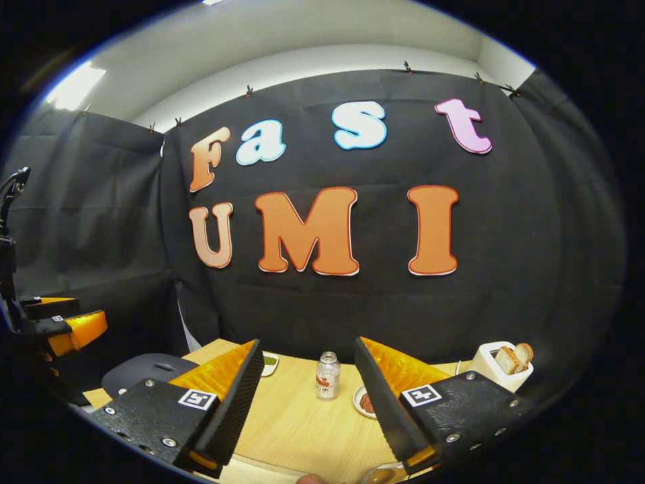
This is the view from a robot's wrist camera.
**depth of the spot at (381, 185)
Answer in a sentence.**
The camera is separated from the spot at (381, 185) by 635 millimeters.

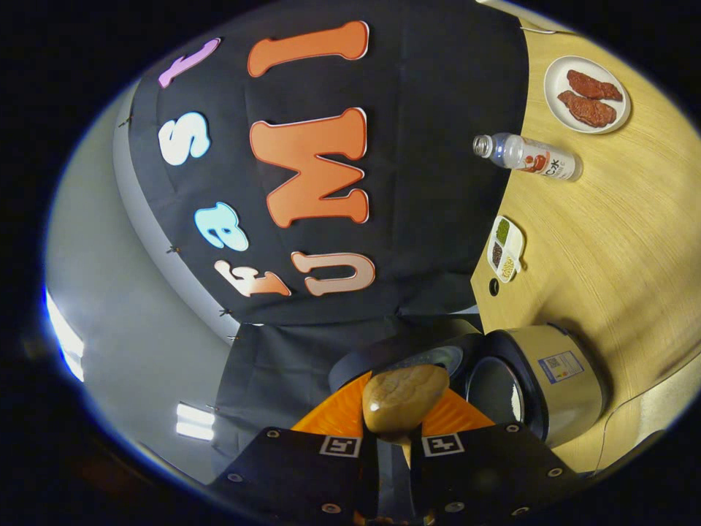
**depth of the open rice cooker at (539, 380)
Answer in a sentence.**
The camera is separated from the open rice cooker at (539, 380) by 163 millimeters.

